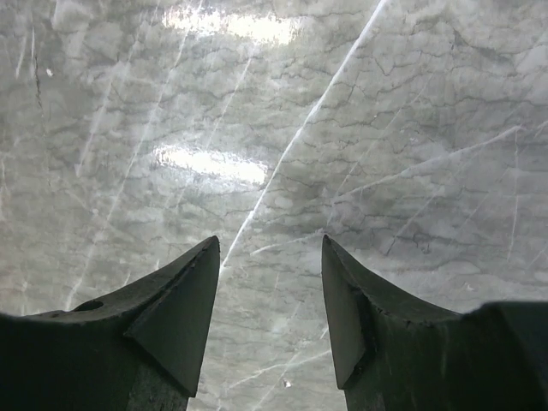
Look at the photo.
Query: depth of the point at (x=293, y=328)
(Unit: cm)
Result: 21.6
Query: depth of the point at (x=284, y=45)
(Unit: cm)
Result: 16.1
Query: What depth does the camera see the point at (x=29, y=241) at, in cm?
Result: 23.5
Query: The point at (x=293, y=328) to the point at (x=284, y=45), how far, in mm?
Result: 166
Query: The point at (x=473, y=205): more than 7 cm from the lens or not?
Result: Yep
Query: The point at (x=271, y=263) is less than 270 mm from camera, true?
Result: Yep
